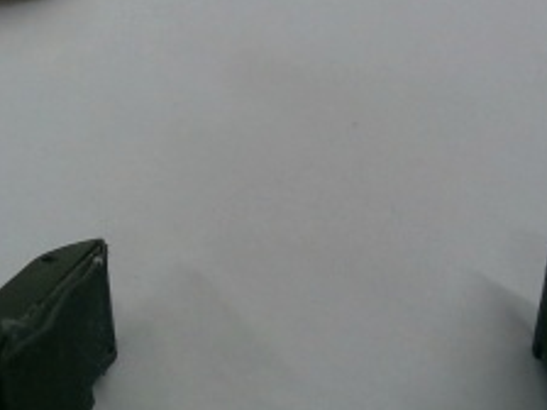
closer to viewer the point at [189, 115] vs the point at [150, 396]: the point at [150, 396]
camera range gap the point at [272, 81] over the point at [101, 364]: 4.8cm
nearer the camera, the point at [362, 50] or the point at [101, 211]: the point at [101, 211]
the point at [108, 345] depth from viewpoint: 9.4cm
